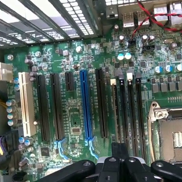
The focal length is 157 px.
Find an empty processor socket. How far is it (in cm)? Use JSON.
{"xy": [178, 136], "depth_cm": 20.0}
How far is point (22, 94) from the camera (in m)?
0.205
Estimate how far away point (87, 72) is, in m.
0.208
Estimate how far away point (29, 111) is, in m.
0.207
